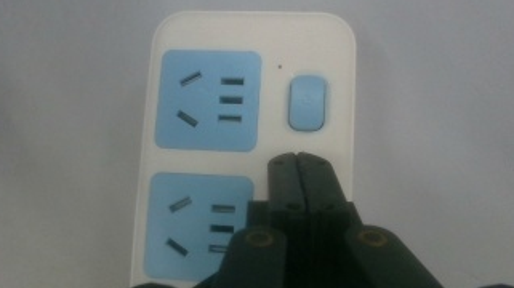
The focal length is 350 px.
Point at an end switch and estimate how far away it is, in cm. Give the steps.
Position in the image: (308, 103)
Endpoints: (307, 76), (307, 130)
Apparent size = 130 - 76 = 54 px
Real size ≈ 1.8 cm
Distance from the camera = focal length · real size / apparent size = 350 · 1.8 / 54 = 11.7 cm
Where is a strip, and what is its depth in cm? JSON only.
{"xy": [247, 34], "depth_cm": 11.7}
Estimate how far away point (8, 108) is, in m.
0.15
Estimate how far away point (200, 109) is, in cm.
11.5
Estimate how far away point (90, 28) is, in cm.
15.3
